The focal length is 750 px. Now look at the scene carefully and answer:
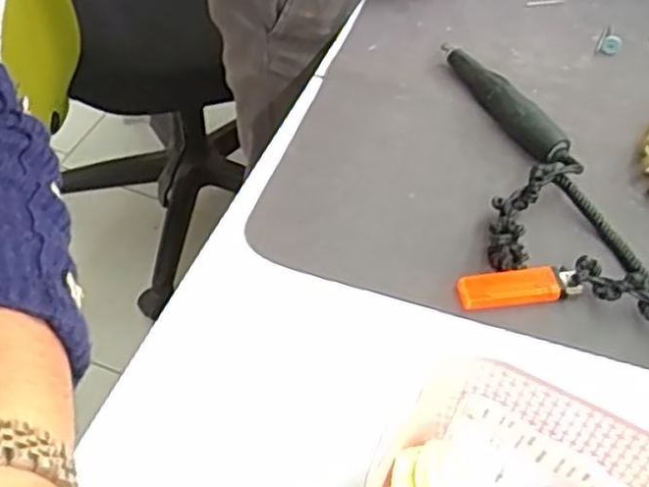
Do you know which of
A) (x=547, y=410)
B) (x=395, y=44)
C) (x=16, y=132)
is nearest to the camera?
(x=16, y=132)

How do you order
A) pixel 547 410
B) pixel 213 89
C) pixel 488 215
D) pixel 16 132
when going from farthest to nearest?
pixel 213 89
pixel 488 215
pixel 547 410
pixel 16 132

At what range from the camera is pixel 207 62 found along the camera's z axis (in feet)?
3.836

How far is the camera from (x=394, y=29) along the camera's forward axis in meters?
0.695

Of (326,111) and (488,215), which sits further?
(326,111)

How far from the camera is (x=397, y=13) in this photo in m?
0.711

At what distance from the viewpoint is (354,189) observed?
1.841ft

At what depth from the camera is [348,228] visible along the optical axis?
539mm

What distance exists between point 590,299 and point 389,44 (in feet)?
1.004

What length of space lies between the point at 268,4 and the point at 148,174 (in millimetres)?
877

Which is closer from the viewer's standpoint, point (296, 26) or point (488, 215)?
point (488, 215)

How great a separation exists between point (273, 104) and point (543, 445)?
485mm

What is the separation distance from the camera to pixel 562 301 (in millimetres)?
503

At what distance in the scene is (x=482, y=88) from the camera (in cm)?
62.9

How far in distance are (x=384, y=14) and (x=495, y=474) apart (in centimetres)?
45.0

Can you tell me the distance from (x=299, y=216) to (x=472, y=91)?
203 mm

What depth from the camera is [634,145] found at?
0.594 m

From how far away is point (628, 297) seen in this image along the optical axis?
0.495m

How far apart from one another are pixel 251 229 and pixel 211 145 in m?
0.970

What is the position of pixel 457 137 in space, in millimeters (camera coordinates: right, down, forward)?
(107, -85, 607)

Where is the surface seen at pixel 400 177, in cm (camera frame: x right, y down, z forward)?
(5.7, -5.0, 56.6)

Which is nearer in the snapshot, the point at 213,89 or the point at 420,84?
the point at 420,84

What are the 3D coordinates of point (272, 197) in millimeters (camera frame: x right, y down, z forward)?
(-38, -34, 555)
